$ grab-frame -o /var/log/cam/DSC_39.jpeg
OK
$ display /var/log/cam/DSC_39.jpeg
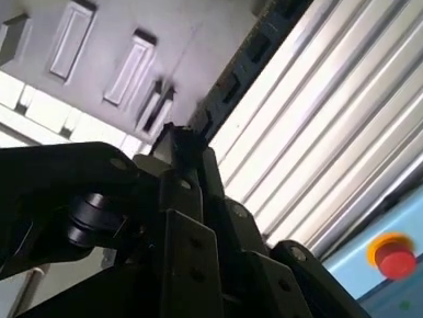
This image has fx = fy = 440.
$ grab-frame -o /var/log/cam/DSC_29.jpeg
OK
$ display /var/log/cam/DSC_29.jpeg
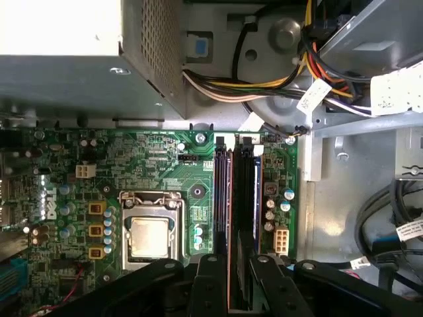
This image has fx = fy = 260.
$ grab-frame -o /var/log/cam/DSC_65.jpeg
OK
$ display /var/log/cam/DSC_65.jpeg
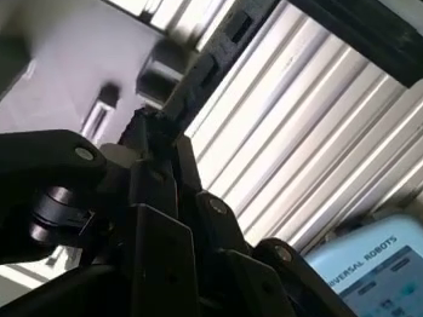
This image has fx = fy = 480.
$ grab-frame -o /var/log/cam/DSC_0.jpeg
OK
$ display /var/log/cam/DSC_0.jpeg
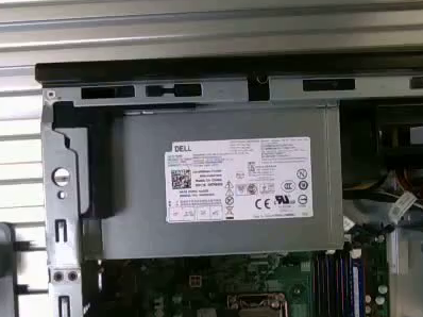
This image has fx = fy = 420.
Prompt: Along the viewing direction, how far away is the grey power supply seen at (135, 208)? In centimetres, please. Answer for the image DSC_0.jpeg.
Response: The grey power supply seen at (135, 208) sits about 22.0 cm away.

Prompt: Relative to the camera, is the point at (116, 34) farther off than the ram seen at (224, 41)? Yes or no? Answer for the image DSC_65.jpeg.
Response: yes

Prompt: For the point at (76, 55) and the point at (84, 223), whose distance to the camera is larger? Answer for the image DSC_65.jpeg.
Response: The point at (76, 55) lies farther out.

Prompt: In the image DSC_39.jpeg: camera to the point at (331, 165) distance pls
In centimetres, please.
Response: The camera is 36.9 cm from the point at (331, 165).

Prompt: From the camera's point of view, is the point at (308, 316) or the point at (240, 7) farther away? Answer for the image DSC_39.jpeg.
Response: The point at (240, 7), by depth.

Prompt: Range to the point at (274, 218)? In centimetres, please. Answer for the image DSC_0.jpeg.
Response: About 22.5 cm from the camera.

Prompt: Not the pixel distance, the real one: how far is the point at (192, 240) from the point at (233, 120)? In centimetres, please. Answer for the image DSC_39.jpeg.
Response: That's roughly 26.1 cm.

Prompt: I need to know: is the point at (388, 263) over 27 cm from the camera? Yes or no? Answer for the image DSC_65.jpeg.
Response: yes

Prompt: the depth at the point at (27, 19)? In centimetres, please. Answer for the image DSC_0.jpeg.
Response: The depth is 37.4 cm.

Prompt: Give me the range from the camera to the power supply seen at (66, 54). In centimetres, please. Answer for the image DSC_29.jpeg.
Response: Roughly 6.9 cm.

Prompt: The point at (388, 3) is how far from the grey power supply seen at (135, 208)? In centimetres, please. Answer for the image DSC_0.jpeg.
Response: Best guess: 30.9 cm.

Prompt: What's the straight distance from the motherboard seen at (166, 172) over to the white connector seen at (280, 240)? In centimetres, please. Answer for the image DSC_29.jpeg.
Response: Around 10.6 cm.

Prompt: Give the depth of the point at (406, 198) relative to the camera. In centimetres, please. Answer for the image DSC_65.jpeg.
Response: Its depth is about 44.4 cm.

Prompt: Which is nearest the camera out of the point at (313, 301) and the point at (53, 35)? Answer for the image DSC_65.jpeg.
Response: Closer: the point at (313, 301)

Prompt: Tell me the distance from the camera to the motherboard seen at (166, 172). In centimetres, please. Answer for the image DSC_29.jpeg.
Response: About 21.3 cm.

